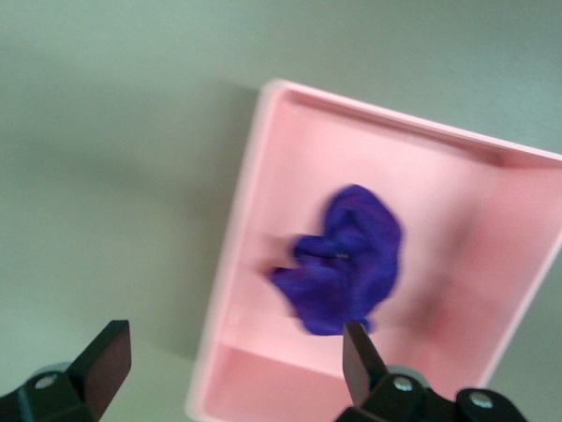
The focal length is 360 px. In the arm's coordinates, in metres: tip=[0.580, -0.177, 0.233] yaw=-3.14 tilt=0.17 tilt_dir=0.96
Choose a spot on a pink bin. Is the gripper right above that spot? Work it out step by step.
Pink bin: pixel (475, 199)
Going straight down, the gripper lands at: (273, 201)
Offset right in the image ≈ 0.202 m
Offset up in the image ≈ 0.005 m
Image right, in the arm's axes = (cos(yaw), sin(yaw)) = (cos(-3.14), sin(-3.14)) = (-1.000, -0.002)
Image up, in the arm's axes = (-sin(yaw), cos(yaw)) = (0.002, -1.000)
Move = offset right × image right + offset up × image up = 0.202 × (-1.000, -0.002) + 0.005 × (0.002, -1.000) = (-0.202, -0.005) m
Goal = tip + move = (0.580, -0.177) + (-0.202, -0.005) = (0.378, -0.182) m
Distance to move = √((-0.202)² + (-0.005)²) = 0.202 m
Lined up (within 0.02 m)? 0.202 ≥ 0.02, so no
